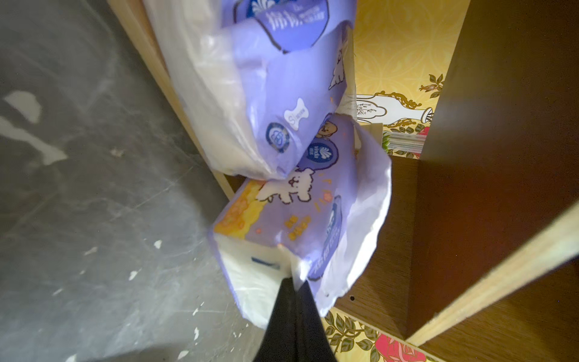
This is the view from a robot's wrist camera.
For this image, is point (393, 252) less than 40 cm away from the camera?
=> Yes.
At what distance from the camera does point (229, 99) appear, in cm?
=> 7.5 cm.
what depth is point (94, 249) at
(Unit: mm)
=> Depth: 95 mm.
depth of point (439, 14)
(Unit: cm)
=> It's roughly 39.3 cm from the lens.
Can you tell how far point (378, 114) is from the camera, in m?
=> Approximately 0.660 m.
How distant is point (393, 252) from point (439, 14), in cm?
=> 43.7 cm
